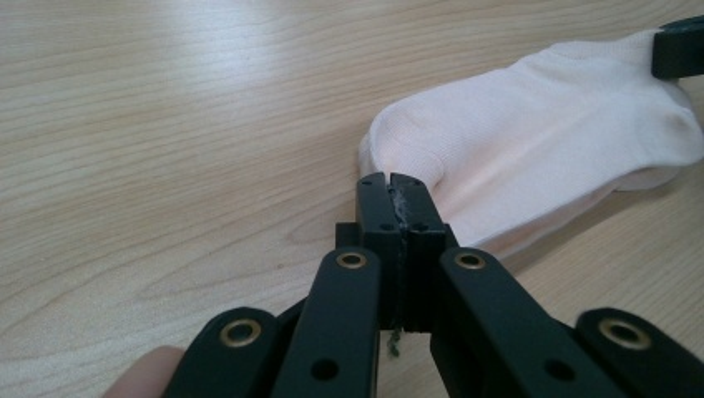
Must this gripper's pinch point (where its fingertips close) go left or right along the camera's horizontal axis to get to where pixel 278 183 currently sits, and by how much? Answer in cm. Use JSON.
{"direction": "left", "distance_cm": 3.9}

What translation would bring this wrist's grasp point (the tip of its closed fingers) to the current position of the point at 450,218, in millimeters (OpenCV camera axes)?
(25, 0, 14)

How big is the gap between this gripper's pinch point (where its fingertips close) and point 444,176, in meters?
0.034

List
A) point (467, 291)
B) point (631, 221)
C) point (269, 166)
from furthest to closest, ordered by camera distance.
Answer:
point (631, 221) > point (269, 166) > point (467, 291)

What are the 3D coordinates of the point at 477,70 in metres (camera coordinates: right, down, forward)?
(0.074, -0.074, 0.208)

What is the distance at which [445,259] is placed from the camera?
7.3cm

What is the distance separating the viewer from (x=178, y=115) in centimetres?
14.9

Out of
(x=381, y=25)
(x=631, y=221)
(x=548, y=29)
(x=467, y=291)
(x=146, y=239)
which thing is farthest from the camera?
(x=548, y=29)

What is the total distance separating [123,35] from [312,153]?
0.365 feet

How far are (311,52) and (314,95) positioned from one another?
0.033 metres

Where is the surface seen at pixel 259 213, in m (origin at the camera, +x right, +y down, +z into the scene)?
(-0.033, 0.005, 0.132)

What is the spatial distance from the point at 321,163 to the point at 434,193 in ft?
0.158

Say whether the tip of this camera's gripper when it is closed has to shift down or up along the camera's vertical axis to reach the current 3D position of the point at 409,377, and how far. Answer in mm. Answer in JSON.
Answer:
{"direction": "down", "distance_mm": 48}

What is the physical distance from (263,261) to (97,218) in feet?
0.188

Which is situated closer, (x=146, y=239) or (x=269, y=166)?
(x=146, y=239)

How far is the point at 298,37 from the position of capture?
0.634 ft

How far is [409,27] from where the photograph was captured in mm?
219

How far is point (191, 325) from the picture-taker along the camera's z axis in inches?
4.19

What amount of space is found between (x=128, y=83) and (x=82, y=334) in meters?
0.105

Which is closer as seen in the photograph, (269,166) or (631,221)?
(269,166)

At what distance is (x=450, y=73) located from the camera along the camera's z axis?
201mm

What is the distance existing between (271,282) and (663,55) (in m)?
0.211

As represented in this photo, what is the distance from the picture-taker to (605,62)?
0.591 feet

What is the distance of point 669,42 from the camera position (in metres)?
0.171

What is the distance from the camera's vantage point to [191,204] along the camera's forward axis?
0.422ft

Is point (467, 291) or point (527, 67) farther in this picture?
point (527, 67)

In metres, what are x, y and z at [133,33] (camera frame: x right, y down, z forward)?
(-0.105, -0.080, 0.172)
